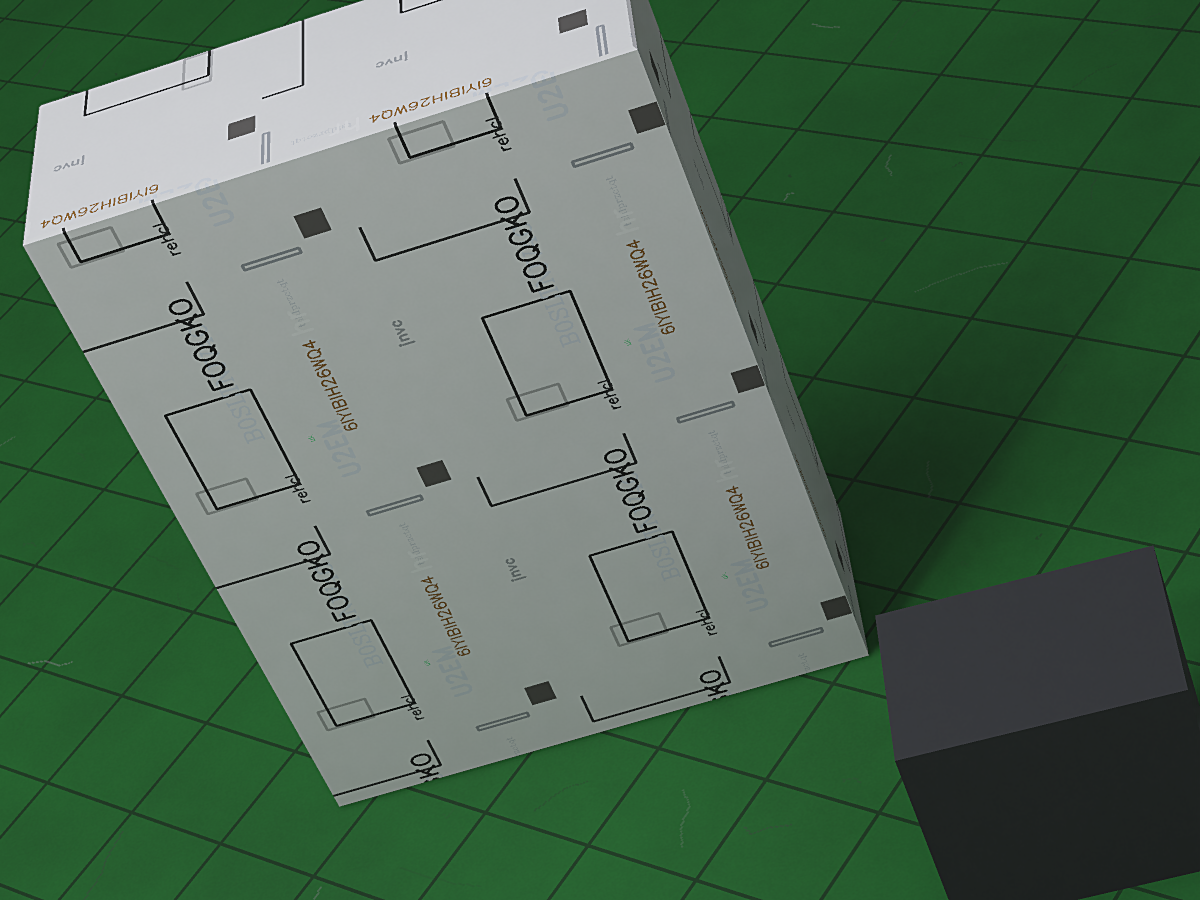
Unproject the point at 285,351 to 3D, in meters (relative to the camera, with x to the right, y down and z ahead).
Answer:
(-0.078, -0.024, 0.770)

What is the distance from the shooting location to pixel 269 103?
755 millimetres

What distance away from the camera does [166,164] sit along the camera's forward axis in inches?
29.50

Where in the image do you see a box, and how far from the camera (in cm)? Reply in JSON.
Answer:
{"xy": [449, 375], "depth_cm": 77.9}

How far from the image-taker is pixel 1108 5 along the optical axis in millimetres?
1039

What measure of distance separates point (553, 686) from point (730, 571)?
6.1cm

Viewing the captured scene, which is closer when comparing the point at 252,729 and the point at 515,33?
the point at 515,33

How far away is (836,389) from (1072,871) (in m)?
0.220

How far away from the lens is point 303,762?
2.931ft

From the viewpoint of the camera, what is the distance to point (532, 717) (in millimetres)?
857

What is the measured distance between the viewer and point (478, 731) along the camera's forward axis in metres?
0.859

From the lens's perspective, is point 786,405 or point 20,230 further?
point 20,230

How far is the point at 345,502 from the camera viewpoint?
31.61 inches

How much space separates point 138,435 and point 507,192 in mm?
117

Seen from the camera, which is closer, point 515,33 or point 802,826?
point 515,33

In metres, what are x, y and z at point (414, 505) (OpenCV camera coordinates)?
(-0.048, 0.014, 0.805)

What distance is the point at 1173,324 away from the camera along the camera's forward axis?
35.90 inches

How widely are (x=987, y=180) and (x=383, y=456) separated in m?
0.279
